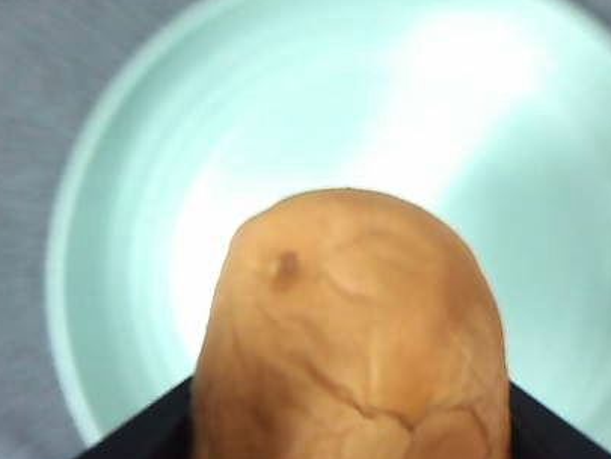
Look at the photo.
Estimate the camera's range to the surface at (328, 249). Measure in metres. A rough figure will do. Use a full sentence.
Seen from the camera, the surface at (328, 249) lies at a depth of 0.09 m.

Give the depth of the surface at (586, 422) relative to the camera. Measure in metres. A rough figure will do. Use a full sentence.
The camera's distance to the surface at (586, 422) comes out to 0.21 m.

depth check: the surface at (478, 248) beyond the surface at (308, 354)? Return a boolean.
true

